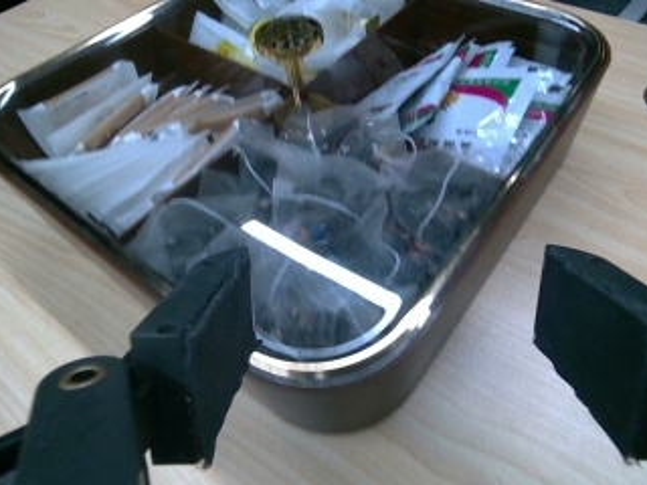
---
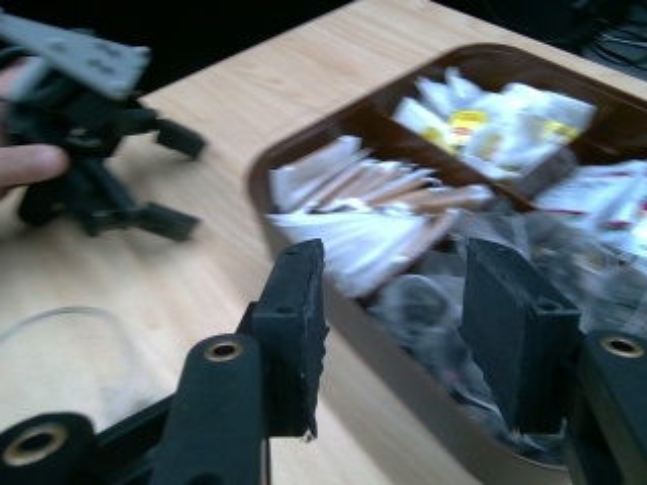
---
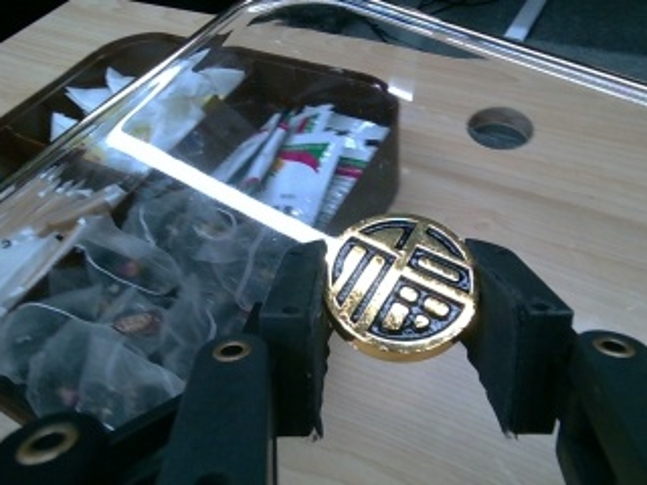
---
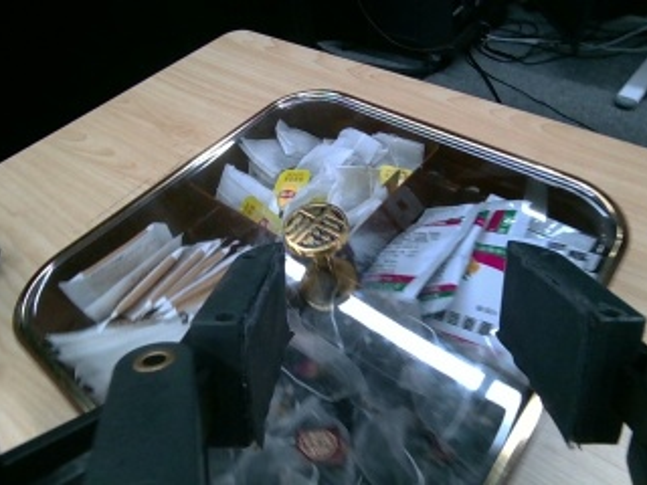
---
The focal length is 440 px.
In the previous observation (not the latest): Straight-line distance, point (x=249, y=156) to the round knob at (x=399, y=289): twenty-one centimetres.
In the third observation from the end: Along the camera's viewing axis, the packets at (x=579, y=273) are twenty-two centimetres out.
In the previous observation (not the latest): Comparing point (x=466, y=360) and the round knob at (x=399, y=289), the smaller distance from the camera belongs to the round knob at (x=399, y=289).
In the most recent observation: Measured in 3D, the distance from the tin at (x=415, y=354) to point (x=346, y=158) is fifteen centimetres.
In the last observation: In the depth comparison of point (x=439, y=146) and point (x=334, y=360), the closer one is point (x=334, y=360).
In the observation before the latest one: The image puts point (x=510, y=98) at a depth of thirty-five centimetres.
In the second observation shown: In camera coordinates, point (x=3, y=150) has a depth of twenty-eight centimetres.
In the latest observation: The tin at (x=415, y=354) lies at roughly twenty centimetres from the camera.
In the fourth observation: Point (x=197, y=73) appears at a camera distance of fifty-one centimetres.
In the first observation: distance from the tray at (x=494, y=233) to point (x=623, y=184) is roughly fourteen centimetres
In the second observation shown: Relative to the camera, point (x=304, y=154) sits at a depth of thirty-one centimetres.
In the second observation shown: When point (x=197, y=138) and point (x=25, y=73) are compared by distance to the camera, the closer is point (x=25, y=73).
